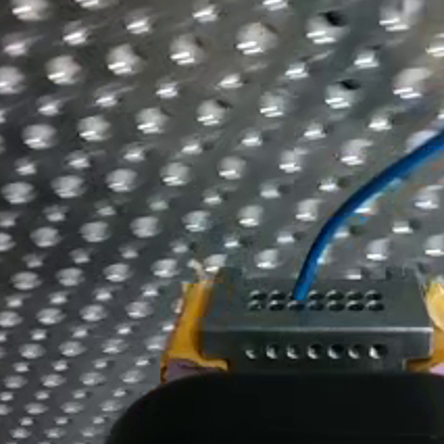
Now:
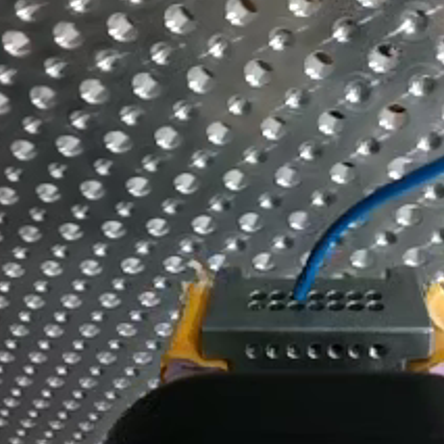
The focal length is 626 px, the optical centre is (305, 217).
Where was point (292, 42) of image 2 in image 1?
[9, 116]
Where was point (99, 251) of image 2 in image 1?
out of view
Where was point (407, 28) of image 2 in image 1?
[108, 101]
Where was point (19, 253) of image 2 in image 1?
out of view
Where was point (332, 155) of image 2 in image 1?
[78, 216]
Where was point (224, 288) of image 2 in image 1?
on the gripper
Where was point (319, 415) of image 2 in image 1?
on the gripper
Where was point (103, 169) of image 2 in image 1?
out of view
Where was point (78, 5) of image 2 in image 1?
out of view
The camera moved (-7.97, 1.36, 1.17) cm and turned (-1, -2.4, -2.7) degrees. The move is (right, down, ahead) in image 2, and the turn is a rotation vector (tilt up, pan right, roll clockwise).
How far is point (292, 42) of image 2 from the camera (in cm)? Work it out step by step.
Same point in image 1: (9, 116)
Lens distortion: small
Without the rotation = (9, 116) rotated by (1, 2.4, 2.7) degrees = (45, 94)
Parallax in x = 45 − 292 = -247 px
Pixels from centre = 45 − 305 = -260 px
Depth = (focal length × move right − pixels from centre × move ahead) ÷ parallax = (626 × (-7.97) − (-260) × 1.17) ÷ (-247) = (-4989.22 − (-304.2)) ÷ (-247) = -4685.02 ÷ (-247) = 19.0 cm
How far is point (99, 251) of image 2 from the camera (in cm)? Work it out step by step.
Same point in image 1: out of view, so can't triangulate
Depth by eye ≈ 26.8 cm
